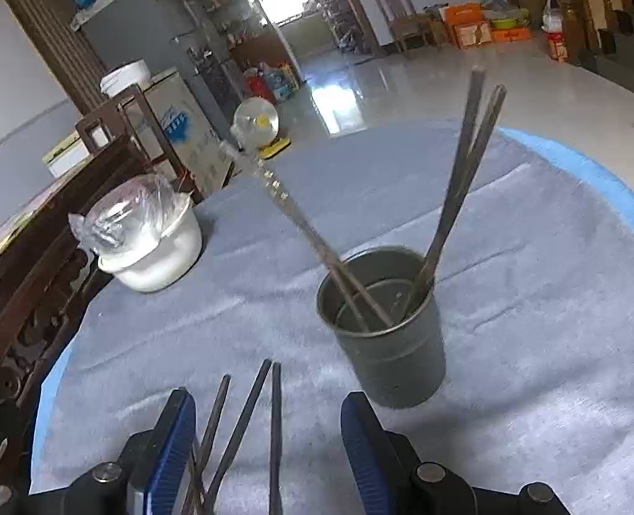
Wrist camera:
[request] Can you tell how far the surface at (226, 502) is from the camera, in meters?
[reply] 0.257
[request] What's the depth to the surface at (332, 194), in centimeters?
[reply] 58.2
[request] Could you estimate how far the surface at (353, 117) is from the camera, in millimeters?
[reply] 2750
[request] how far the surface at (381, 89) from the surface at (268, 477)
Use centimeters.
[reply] 328.7
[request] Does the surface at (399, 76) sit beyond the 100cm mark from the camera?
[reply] Yes
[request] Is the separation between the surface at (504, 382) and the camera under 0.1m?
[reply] No
